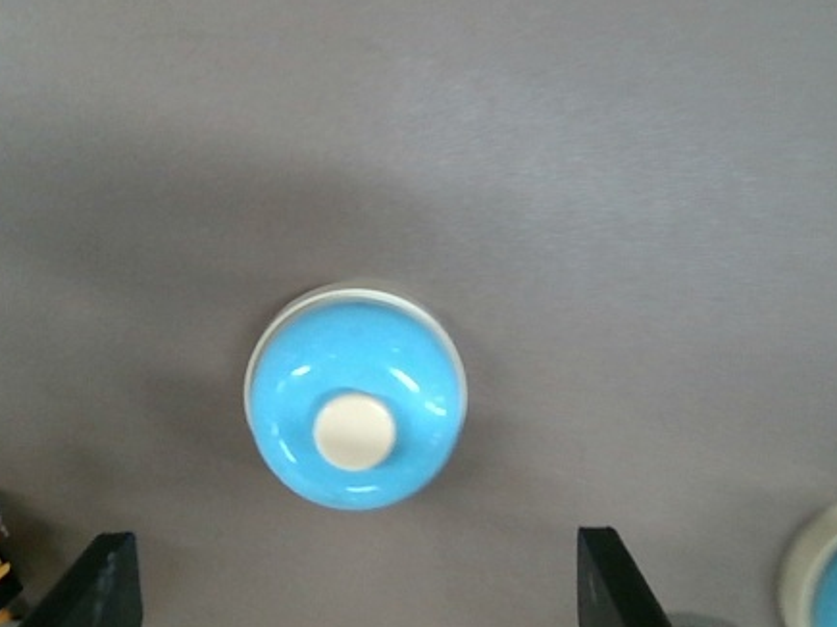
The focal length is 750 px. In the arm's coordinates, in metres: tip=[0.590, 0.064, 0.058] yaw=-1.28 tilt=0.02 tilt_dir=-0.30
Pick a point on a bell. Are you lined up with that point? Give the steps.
Bell: at (356, 395)
Where the gripper would land: (362, 491)
Gap right in the image ≈ -0.001 m
Gap up in the image ≈ 0.027 m
Image right, in the arm's axes = (cos(yaw), sin(yaw)) = (cos(-1.28), sin(-1.28)) = (0.287, -0.958)
Image up, in the arm's axes = (-sin(yaw), cos(yaw)) = (0.958, 0.287)
Move = gap right · image right + gap up · image up = -0.001 · (0.287, -0.958) + 0.027 · (0.958, 0.287) = (0.026, 0.009) m
Goal = tip + move = (0.590, 0.064) + (0.026, 0.009) = (0.616, 0.073) m
Distance to move = √(0.026² + 0.009²) = 0.028 m
Lined up (within 0.02 m)? 0.028 ≥ 0.02, so no
